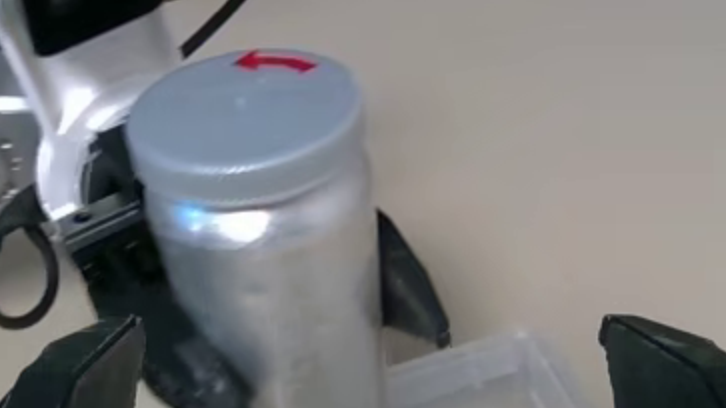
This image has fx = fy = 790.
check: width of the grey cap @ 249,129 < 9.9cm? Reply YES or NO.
YES.

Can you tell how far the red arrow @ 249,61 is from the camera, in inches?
It's 6.8in away.

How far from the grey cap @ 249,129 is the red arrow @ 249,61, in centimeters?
About 2.6cm, straight-line.

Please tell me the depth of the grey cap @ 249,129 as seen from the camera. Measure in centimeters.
Estimated at 15.6cm.

